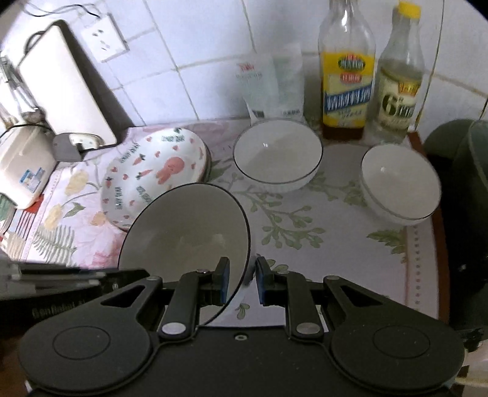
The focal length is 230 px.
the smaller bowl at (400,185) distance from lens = 253mm.
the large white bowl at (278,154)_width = 114mm.
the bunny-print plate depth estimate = 369mm.
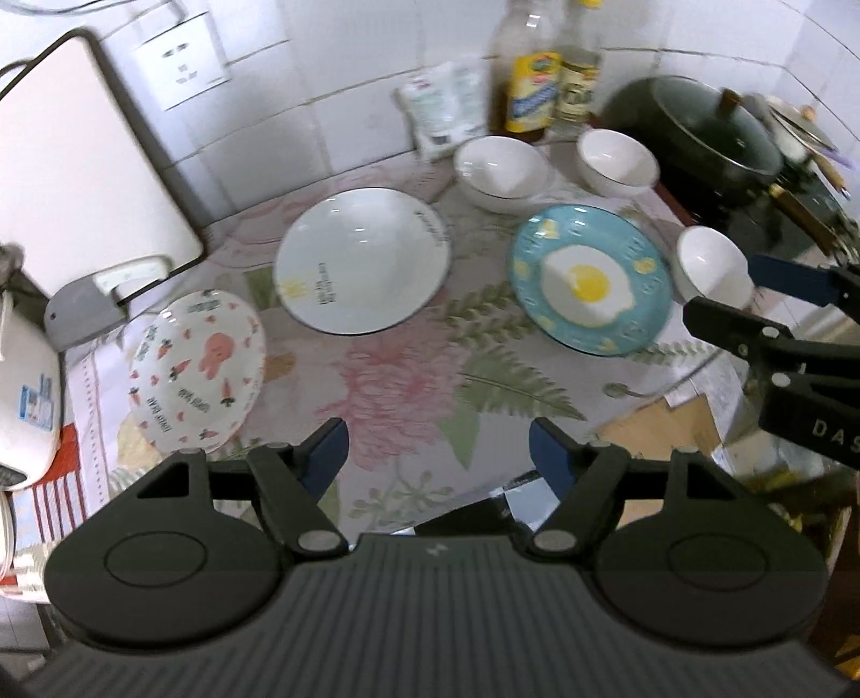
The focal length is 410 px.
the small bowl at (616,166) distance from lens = 510mm.
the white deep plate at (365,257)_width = 200mm.
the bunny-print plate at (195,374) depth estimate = 419mm.
